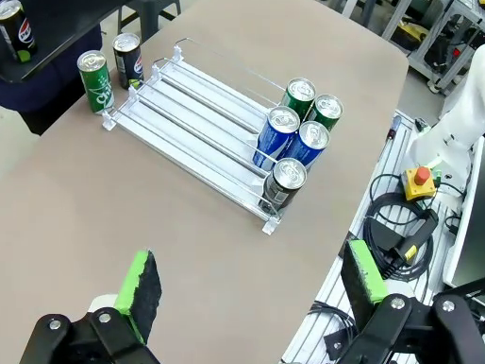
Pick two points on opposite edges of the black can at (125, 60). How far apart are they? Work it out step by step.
Real span ~ 4.9 cm
Endpoints: (116, 62), (141, 59)
Span in the image = sqrt((141 - 116)**2 + (62 - 59)**2) = 25 px
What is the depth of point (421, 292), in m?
0.72
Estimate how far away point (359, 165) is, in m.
0.69
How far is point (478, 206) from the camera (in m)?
0.79
